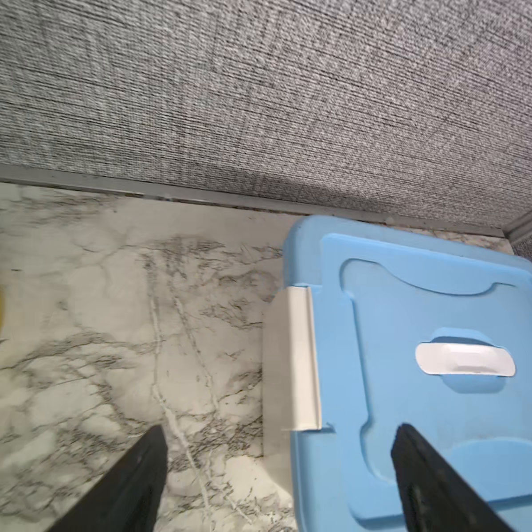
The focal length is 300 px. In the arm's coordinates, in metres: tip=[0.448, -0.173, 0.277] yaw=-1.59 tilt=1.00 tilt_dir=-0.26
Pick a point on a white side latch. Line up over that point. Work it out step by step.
White side latch: at (294, 359)
Where the gripper would land: (188, 443)
Error right in the picture ≈ 0.047 m
Error up in the picture ≈ 0.047 m
Picture right, in the arm's axes = (cos(yaw), sin(yaw)) = (cos(-1.59), sin(-1.59)) = (-0.019, -1.000)
Picture up, in the arm's axes = (-sin(yaw), cos(yaw)) = (1.000, -0.019)
Move = error right × picture right + error up × picture up = 0.047 × (-0.019, -1.000) + 0.047 × (1.000, -0.019) = (0.046, -0.048) m
Goal = tip + move = (0.448, -0.173) + (0.046, -0.048) = (0.494, -0.221) m
Distance to move = √(0.046² + (-0.048)²) = 0.066 m
Already lined up (within 0.02 m)? 0.066 ≥ 0.02, so no
